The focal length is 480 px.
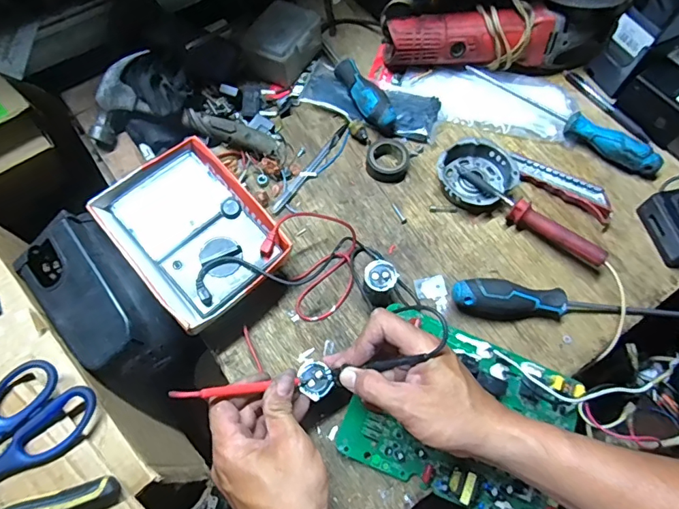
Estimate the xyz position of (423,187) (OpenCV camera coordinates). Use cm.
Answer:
(9.8, -7.9, 56.9)

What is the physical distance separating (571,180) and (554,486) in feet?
1.144

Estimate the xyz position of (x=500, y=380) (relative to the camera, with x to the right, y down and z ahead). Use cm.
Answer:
(14.7, 11.6, 44.5)

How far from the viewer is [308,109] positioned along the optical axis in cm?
60.7

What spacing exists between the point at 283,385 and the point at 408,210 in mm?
264

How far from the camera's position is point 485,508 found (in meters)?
0.430

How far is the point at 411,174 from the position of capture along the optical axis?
575 millimetres

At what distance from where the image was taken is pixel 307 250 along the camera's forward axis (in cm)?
53.2

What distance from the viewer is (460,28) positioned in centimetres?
59.4

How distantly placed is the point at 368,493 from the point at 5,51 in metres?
0.593

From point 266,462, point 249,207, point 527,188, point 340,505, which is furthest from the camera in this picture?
point 527,188

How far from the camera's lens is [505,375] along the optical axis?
46.1cm

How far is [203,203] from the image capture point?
46.5cm

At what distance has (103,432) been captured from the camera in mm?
391

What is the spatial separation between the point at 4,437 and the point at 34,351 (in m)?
0.077

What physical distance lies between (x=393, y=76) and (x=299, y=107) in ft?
0.441

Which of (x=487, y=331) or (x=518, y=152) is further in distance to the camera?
(x=518, y=152)

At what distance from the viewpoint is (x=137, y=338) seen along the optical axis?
430 mm

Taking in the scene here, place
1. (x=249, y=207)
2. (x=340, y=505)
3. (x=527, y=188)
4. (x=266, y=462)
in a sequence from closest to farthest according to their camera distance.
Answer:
1. (x=266, y=462)
2. (x=340, y=505)
3. (x=249, y=207)
4. (x=527, y=188)

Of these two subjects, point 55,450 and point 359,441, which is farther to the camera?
point 359,441

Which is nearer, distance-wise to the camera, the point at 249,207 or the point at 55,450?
the point at 55,450

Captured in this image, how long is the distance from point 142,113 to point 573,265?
50.3cm

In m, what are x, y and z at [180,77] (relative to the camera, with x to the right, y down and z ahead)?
(-0.178, -0.199, 0.528)
